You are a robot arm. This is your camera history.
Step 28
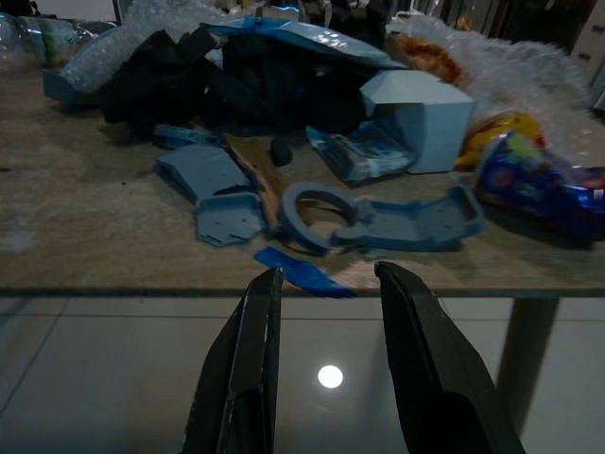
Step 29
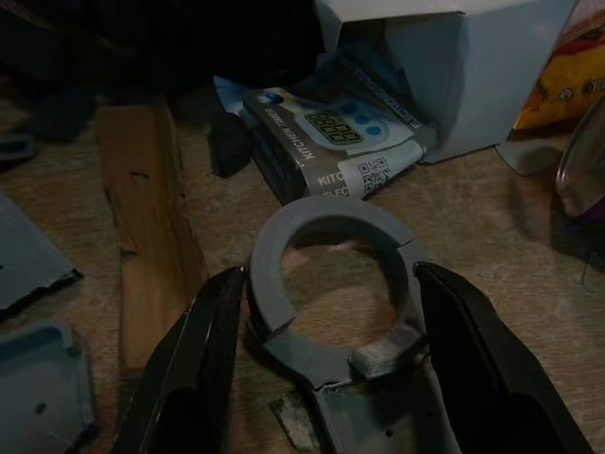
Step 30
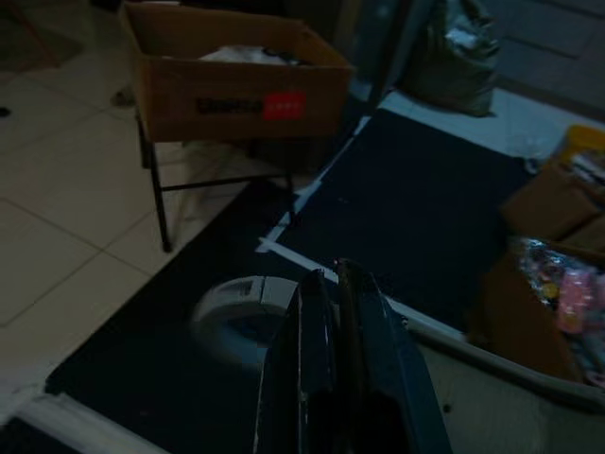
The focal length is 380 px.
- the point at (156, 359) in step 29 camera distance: 0.073 metres.
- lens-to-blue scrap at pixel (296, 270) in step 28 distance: 0.230 metres.
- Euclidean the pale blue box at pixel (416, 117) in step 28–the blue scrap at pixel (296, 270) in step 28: 0.172 metres.
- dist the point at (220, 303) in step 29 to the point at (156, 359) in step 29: 0.019 metres.
